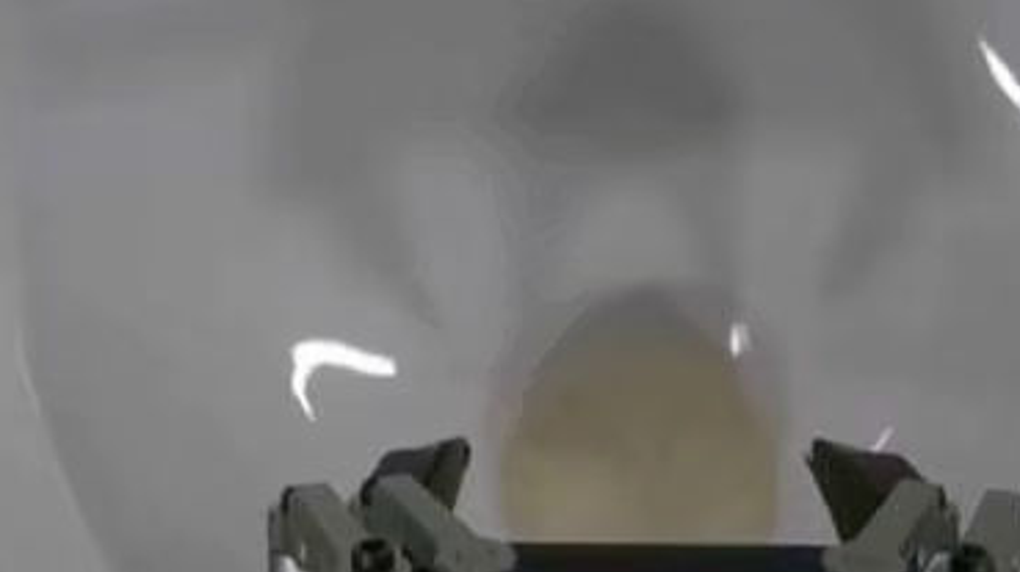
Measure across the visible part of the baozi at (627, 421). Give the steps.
Real size ≈ 7.8 cm
Edge pixels: (515, 421), (767, 421)
Size in the image = 767 − 515 = 252 px
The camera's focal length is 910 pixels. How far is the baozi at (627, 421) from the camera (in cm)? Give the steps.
Depth = focal length × real size / size in the image = 910 × 7.8 / 252 = 28.2 cm
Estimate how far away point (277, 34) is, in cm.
25.1
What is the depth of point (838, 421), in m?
0.282
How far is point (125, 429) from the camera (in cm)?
26.0
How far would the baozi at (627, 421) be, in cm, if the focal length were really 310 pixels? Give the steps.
Depth = focal length × real size / size in the image = 310 × 7.8 / 252 = 9.6 cm
